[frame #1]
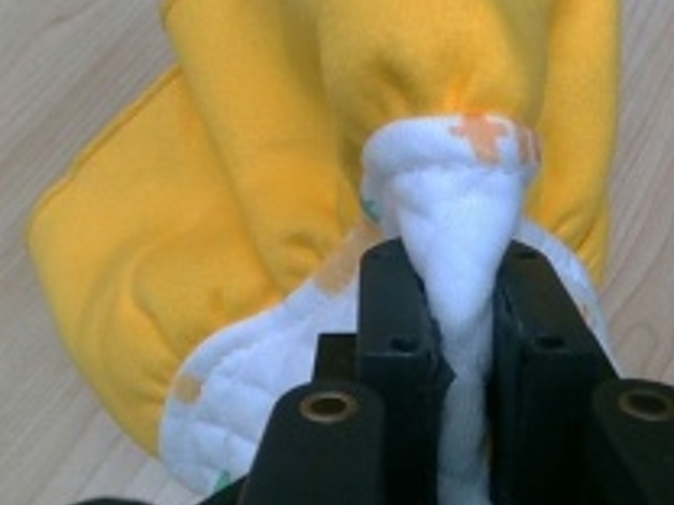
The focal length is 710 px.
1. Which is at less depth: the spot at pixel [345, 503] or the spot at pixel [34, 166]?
spot at pixel [345, 503]
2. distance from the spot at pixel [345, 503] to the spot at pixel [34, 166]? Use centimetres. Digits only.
22
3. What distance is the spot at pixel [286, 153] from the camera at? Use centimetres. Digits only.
14
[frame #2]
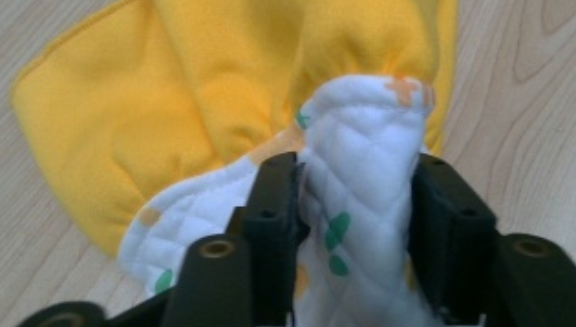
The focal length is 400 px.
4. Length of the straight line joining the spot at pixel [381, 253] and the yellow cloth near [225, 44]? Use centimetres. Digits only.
10
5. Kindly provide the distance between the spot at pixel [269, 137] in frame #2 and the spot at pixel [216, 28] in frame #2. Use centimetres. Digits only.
5
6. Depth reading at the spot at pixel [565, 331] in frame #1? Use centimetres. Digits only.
8
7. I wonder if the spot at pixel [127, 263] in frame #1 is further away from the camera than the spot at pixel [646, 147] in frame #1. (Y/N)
N
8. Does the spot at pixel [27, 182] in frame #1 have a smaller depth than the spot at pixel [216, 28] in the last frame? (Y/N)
N
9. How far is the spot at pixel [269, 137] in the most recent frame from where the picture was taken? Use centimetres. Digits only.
13
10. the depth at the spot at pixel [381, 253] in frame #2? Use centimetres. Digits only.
9
